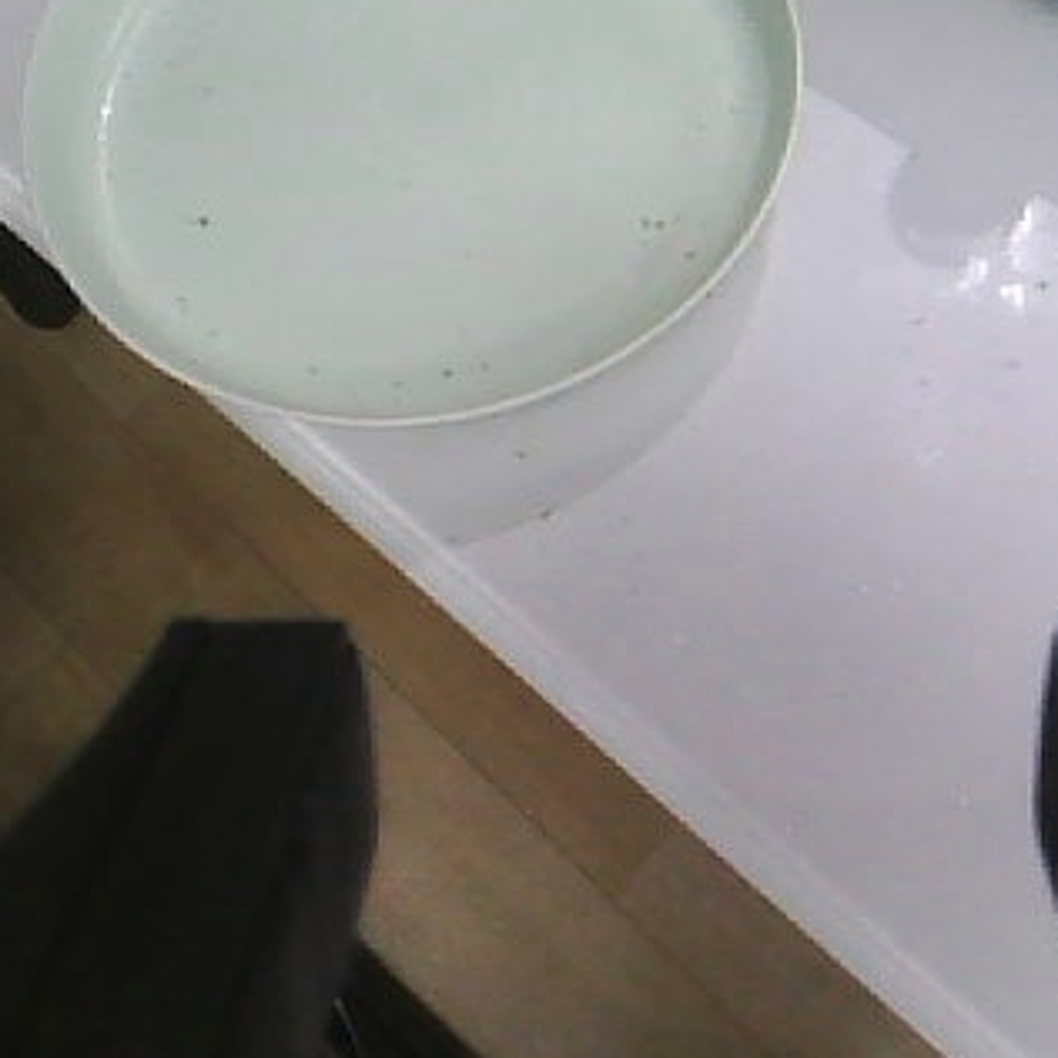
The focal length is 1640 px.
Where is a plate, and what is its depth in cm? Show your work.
Position in the image: (416, 85)
Opposite edges: (28, 100), (795, 100)
Size in pixels = 795 - 28 = 767 px
Real size ≈ 18.4 cm
Depth = focal length * real size / size in pixels = 1640 * 18.4 / 767 = 39.3 cm
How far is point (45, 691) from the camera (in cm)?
115.7
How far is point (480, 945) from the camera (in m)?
1.055
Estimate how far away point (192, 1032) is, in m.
0.074
